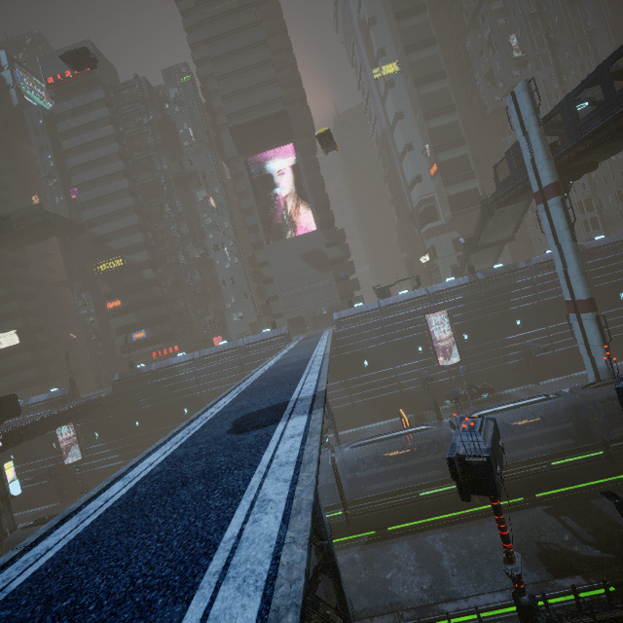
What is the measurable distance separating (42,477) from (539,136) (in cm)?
6189

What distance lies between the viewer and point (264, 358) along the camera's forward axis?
127 ft

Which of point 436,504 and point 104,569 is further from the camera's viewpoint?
point 436,504

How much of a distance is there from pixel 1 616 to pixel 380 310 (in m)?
36.5

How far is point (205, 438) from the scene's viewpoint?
802cm

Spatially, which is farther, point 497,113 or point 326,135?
point 497,113

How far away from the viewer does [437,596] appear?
15.9 meters

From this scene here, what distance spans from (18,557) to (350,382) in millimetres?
34508

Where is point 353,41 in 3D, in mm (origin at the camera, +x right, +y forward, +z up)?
(9524, 70062, 60757)

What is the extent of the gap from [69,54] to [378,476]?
169ft

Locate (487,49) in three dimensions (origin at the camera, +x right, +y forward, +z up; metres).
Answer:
(30.51, 54.09, 45.56)

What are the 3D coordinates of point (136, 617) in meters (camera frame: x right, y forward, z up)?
(-1.64, 2.93, -2.88)

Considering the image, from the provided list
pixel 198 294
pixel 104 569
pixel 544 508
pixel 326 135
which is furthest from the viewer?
pixel 198 294

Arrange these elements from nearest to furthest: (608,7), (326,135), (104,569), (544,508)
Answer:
(104,569) → (544,508) → (326,135) → (608,7)

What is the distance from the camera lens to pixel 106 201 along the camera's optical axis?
5034 centimetres

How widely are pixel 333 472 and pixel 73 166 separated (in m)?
60.5

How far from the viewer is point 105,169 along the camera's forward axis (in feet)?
164

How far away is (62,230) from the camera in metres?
48.0

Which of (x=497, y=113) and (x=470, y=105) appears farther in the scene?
(x=470, y=105)

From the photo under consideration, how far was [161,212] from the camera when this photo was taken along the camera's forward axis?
52438 mm

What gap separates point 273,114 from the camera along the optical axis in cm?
4647

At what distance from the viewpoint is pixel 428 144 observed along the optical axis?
5250 centimetres

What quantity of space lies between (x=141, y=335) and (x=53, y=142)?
3674 centimetres
